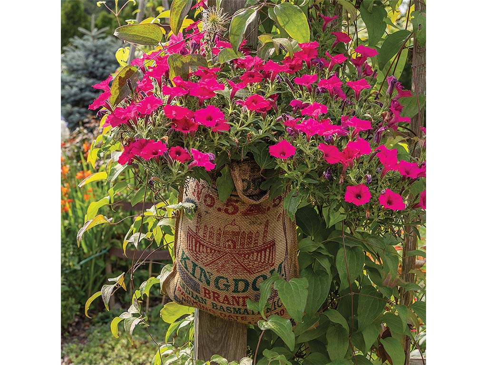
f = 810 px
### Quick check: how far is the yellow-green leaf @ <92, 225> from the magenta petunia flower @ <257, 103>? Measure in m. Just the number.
0.51

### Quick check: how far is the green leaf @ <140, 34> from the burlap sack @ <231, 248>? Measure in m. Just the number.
0.48

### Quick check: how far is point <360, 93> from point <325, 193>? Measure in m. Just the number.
0.25

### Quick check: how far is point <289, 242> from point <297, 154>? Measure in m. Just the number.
0.24

